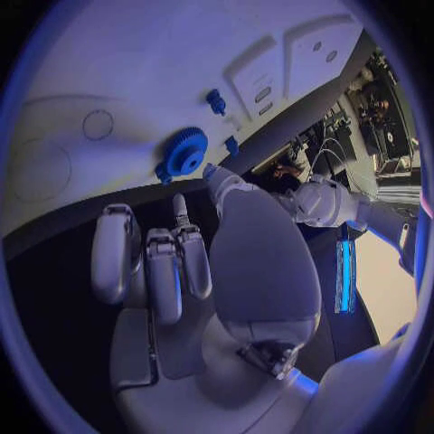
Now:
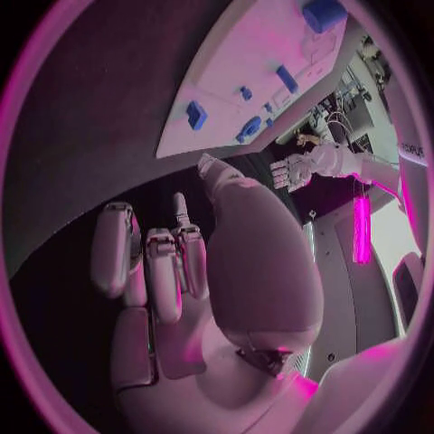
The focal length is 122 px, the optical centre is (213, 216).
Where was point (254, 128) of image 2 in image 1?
[189, 154]
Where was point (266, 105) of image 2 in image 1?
[211, 96]
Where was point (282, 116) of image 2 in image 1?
[257, 138]
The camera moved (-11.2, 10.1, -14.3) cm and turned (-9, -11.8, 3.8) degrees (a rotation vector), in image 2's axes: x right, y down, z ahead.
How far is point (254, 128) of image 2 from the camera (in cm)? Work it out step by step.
Match in image 1: (189, 154)
Lens distortion: too large to triangulate
Depth by eye ≈ 27.4 cm
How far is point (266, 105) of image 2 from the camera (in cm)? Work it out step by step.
Match in image 1: (211, 96)
Lens distortion: too large to triangulate
Depth by eye ≈ 22.1 cm
